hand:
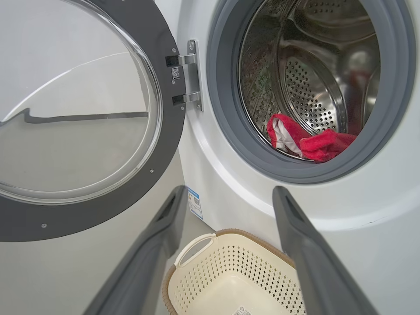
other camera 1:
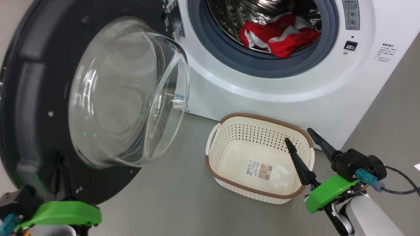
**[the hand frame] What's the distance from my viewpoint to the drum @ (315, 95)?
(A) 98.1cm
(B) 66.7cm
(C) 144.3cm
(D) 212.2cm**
B

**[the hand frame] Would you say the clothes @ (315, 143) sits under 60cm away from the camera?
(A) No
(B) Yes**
B

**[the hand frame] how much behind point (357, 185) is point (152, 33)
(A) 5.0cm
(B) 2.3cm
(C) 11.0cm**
C

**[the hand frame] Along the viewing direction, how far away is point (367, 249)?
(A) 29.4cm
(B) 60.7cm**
A

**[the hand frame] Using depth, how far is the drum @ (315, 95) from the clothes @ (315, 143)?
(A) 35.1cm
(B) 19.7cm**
A

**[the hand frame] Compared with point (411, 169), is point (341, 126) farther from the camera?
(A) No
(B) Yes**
B

